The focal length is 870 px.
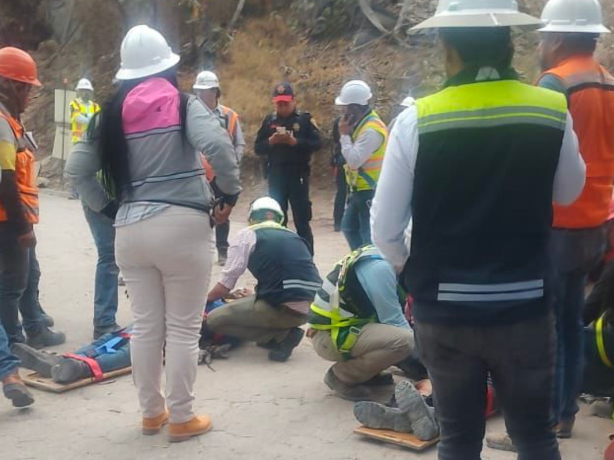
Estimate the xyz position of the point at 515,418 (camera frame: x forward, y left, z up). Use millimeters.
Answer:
(2855, -687, -623)

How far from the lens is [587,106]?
383 cm

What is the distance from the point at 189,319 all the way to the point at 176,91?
1141 millimetres

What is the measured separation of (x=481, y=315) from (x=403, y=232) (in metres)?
0.37

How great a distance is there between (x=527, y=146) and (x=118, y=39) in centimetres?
1951

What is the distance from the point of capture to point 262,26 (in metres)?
18.4

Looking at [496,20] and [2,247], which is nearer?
[496,20]

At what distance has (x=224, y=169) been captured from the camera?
4.27m

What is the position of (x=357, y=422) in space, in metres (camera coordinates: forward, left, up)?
(4.73, -0.28, -1.05)

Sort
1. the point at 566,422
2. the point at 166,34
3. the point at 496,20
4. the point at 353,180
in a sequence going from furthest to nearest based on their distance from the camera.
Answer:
the point at 166,34 → the point at 353,180 → the point at 566,422 → the point at 496,20

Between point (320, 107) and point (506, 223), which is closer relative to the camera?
point (506, 223)

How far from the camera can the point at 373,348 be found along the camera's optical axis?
15.9ft

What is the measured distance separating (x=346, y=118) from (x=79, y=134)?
6.85m

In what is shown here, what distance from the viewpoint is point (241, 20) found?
1894 cm

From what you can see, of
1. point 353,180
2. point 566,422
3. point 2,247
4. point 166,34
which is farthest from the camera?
point 166,34

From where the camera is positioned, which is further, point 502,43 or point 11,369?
point 11,369

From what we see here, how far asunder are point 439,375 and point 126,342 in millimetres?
3430

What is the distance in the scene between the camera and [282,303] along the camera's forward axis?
580 cm

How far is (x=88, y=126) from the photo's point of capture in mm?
4366

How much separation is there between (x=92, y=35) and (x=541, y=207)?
19.9 meters

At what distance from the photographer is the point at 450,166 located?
268 centimetres

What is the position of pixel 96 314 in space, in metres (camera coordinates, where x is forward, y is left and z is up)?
(6.33, 1.53, -0.61)

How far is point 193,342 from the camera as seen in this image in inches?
174
